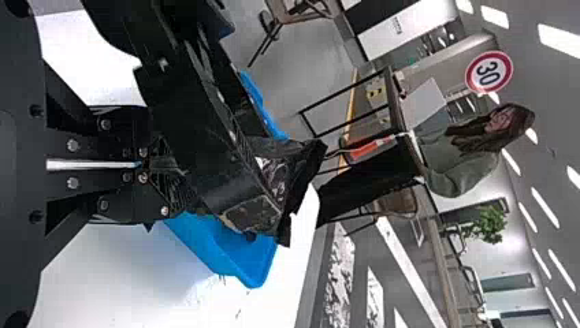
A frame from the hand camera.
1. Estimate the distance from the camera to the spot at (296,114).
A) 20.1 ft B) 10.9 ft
B
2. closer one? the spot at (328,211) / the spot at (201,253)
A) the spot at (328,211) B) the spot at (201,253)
B
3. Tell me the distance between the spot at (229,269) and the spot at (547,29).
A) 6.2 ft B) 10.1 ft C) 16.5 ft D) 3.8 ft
C
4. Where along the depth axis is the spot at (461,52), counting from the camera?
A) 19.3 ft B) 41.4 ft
A
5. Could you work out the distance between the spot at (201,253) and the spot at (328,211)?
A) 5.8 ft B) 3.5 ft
A
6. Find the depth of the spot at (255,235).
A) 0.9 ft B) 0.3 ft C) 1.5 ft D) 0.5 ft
C
